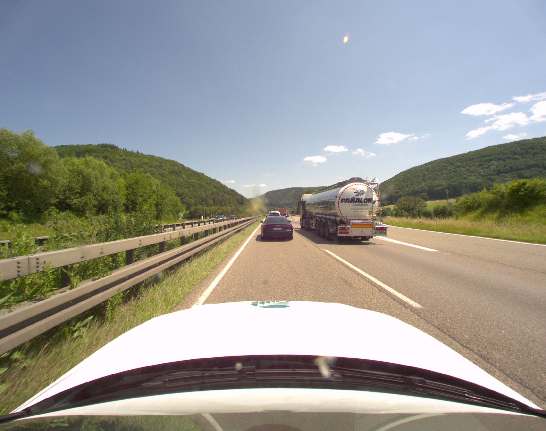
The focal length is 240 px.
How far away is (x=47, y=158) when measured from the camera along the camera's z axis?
81.2 feet

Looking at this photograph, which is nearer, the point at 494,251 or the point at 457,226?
the point at 494,251

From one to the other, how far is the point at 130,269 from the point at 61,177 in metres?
30.7

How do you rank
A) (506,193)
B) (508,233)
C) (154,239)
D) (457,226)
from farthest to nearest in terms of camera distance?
(506,193) > (457,226) > (508,233) > (154,239)

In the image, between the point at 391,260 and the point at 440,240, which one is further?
the point at 440,240

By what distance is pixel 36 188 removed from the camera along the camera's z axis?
24497mm

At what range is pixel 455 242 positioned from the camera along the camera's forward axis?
479 inches

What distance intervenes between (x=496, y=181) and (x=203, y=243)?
40066mm

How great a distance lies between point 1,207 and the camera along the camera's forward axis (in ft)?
71.4

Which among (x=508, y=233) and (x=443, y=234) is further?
(x=443, y=234)

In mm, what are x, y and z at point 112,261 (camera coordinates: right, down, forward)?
(-2393, 673, 3455)

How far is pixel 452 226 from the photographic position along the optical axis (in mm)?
19437

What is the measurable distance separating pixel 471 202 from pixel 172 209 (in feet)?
202

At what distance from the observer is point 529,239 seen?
42.0ft

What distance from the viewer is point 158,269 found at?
451 cm

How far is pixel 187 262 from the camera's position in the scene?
6339mm

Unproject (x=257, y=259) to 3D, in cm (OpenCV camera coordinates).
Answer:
(-54, 143, 776)

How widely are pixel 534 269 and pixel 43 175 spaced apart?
4044 cm

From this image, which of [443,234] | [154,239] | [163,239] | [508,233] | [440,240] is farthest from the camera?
[443,234]

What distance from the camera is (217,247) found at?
9223 millimetres

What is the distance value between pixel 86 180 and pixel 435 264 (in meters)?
46.8

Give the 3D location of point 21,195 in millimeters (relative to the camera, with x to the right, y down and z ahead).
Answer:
(-25989, -2080, 23616)

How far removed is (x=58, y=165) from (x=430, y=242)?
116 ft
